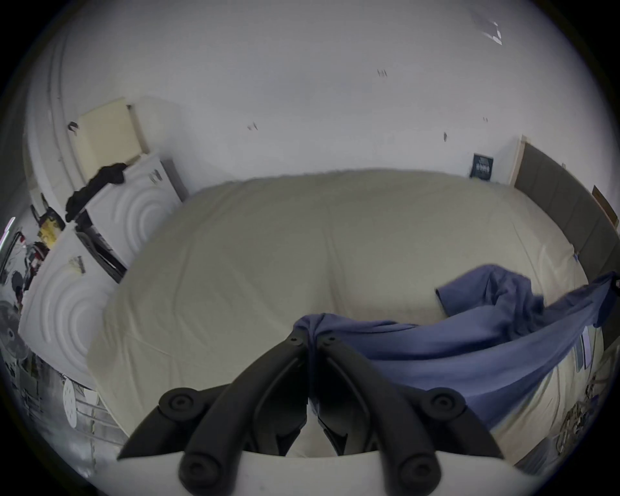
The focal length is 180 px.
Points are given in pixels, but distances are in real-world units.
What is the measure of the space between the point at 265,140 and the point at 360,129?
0.474m

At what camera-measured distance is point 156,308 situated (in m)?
0.391

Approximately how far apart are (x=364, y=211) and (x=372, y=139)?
0.480 meters

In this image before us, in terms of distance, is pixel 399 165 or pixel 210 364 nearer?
pixel 210 364

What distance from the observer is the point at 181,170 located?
961 mm

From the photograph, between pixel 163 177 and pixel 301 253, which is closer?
pixel 301 253

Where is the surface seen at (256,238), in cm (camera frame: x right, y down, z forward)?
(-16.2, -3.0, 53.3)

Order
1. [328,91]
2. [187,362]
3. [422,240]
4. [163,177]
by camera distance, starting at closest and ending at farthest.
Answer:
[187,362], [422,240], [328,91], [163,177]

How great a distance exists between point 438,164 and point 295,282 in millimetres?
973

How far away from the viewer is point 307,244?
1.588 ft

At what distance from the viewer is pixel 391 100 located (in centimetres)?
60.2

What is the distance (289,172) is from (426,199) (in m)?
0.696

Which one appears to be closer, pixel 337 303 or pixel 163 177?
pixel 337 303

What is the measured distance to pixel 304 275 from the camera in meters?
0.416

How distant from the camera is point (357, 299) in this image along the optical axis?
1.165 ft

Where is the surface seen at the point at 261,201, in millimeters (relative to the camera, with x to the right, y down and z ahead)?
(-195, -187, 692)

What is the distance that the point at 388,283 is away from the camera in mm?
367

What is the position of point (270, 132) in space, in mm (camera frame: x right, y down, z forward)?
(-203, -585, 792)

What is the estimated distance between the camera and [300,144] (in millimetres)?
827

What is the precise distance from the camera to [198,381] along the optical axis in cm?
26.0

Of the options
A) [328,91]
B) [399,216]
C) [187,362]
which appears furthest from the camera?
[328,91]

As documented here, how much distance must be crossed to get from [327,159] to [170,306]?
2.984ft

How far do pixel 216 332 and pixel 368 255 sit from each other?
393 mm
